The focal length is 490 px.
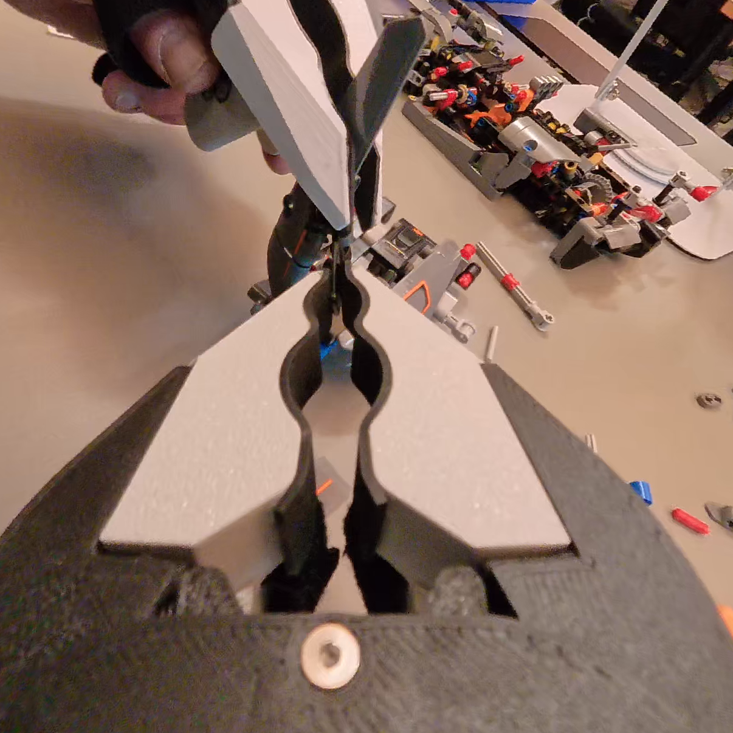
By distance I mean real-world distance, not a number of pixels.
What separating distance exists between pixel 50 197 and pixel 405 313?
0.601ft

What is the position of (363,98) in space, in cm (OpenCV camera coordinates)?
(-0.1, -7.7, 13.2)

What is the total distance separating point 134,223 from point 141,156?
0.048m

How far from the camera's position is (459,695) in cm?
5.1

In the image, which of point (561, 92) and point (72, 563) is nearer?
point (72, 563)

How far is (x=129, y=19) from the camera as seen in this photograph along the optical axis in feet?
0.435

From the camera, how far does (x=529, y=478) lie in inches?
3.03

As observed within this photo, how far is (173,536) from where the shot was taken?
66 mm

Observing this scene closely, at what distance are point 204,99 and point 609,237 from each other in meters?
0.238

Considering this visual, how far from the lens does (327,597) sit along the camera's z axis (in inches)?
6.42

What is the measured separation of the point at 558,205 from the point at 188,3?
0.828ft

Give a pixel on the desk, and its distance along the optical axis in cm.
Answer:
[56, 271], 18.4 cm

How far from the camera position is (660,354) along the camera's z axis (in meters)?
0.298

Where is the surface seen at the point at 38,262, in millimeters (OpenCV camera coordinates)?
(-130, -42, 183)

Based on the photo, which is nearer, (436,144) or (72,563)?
(72,563)

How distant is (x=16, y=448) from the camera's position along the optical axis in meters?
0.149

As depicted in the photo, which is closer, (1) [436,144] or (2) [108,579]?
(2) [108,579]

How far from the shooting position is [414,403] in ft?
0.286
